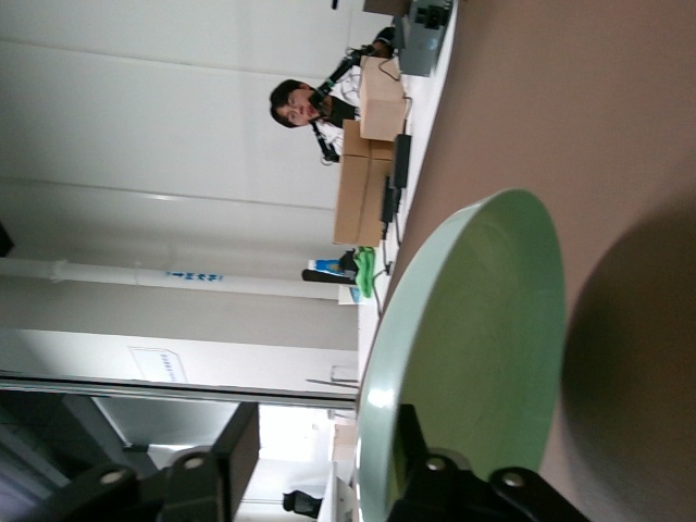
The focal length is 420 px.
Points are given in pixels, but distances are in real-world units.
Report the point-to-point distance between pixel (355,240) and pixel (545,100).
Close to 975mm.
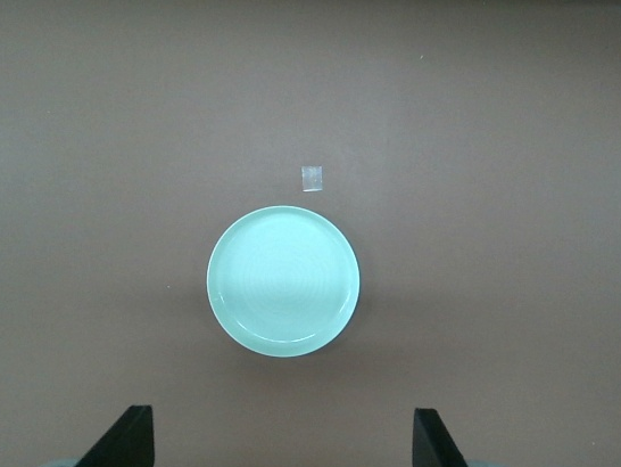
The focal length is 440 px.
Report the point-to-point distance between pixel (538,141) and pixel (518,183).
Close to 56mm.
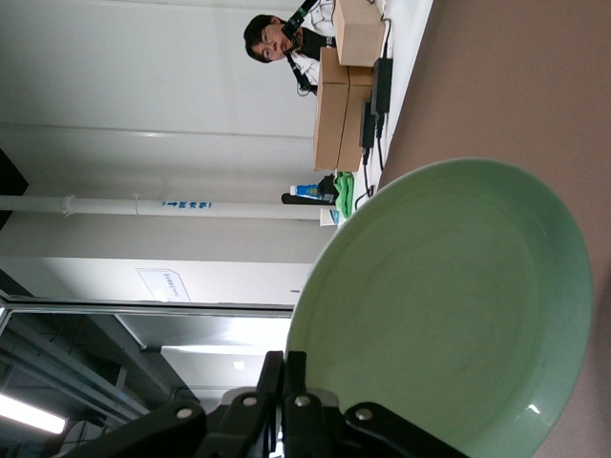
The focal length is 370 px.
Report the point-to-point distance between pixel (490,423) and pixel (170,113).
Close to 2884mm.
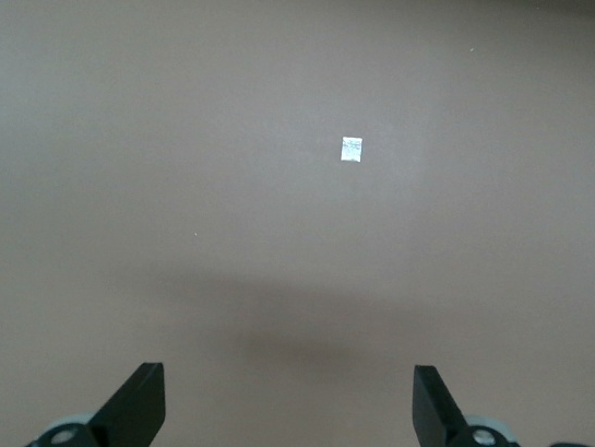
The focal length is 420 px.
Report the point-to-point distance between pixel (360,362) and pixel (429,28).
Close to 429mm.
